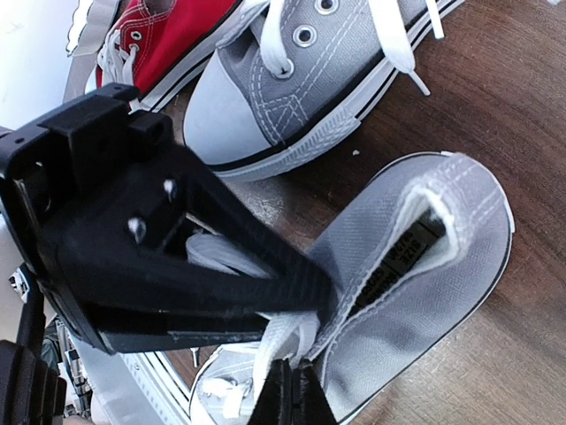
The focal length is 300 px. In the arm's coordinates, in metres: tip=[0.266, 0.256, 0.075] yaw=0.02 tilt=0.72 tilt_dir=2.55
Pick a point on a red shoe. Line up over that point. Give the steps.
Red shoe: pixel (154, 50)
Spot straight below the gripper: (328, 344)
Error right in the image ~ -0.137 m
Error up in the image ~ 0.173 m
Image right, in the arm's axes = (cos(yaw), sin(yaw)) = (cos(0.02), sin(0.02)) = (1.000, 0.020)
Image up, in the arm's axes = (-sin(yaw), cos(yaw)) = (-0.020, 1.000)
Move = error right * image right + error up * image up = -0.137 * (1.000, 0.020) + 0.173 * (-0.020, 1.000) = (-0.140, 0.170) m
New position = tip + move = (0.266, 0.256) + (-0.140, 0.170) = (0.126, 0.426) m
Distance to move = sqrt((-0.140)**2 + 0.170**2) = 0.220 m
Already lined up (within 0.02 m)? 0.220 >= 0.02, so no
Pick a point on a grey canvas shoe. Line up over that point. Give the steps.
Grey canvas shoe: pixel (429, 282)
Spot straight below the gripper: (328, 344)
Error right in the image ~ 0.037 m
Error up in the image ~ 0.029 m
Image right, in the arm's axes = (cos(yaw), sin(yaw)) = (cos(0.02), sin(0.02)) = (1.000, 0.020)
Image up, in the arm's axes = (-sin(yaw), cos(yaw)) = (-0.020, 1.000)
Move = error right * image right + error up * image up = 0.037 * (1.000, 0.020) + 0.029 * (-0.020, 1.000) = (0.036, 0.030) m
New position = tip + move = (0.266, 0.256) + (0.036, 0.030) = (0.302, 0.286) m
Distance to move = sqrt(0.036**2 + 0.030**2) = 0.047 m
Already lined up (within 0.02 m)? 0.047 >= 0.02, so no
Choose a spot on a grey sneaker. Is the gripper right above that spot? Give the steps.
Grey sneaker: pixel (294, 80)
Spot straight below the gripper: (328, 344)
Error right in the image ~ -0.010 m
Error up in the image ~ 0.105 m
Image right, in the arm's axes = (cos(yaw), sin(yaw)) = (cos(0.02), sin(0.02)) = (1.000, 0.020)
Image up, in the arm's axes = (-sin(yaw), cos(yaw)) = (-0.020, 1.000)
Move = error right * image right + error up * image up = -0.010 * (1.000, 0.020) + 0.105 * (-0.020, 1.000) = (-0.012, 0.105) m
New position = tip + move = (0.266, 0.256) + (-0.012, 0.105) = (0.254, 0.361) m
Distance to move = sqrt((-0.012)**2 + 0.105**2) = 0.106 m
Lined up (within 0.02 m)? 0.106 >= 0.02, so no
